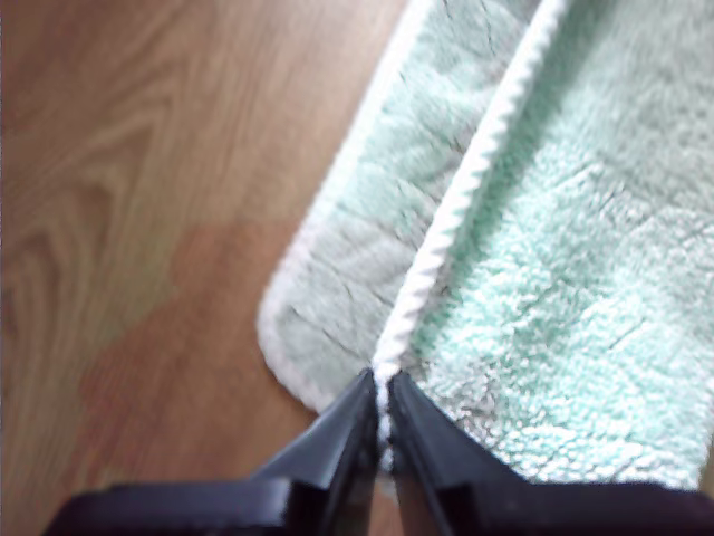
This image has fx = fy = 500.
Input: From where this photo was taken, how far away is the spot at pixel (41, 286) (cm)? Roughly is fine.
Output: That's 20 cm.
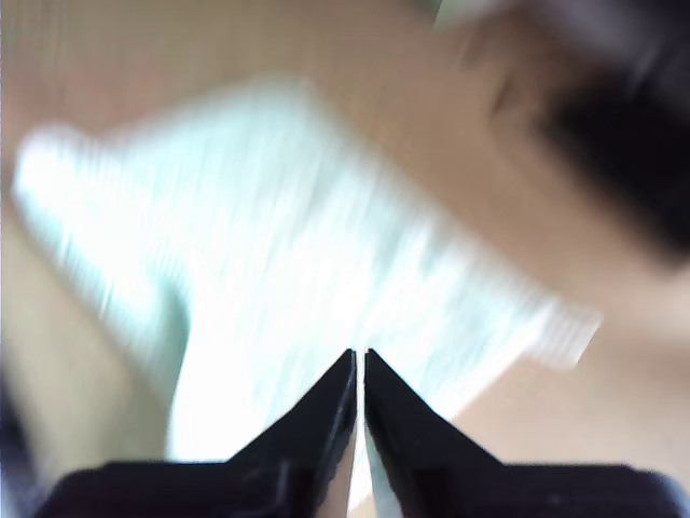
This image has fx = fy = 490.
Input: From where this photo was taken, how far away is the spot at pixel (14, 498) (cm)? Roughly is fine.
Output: That's 24 cm.
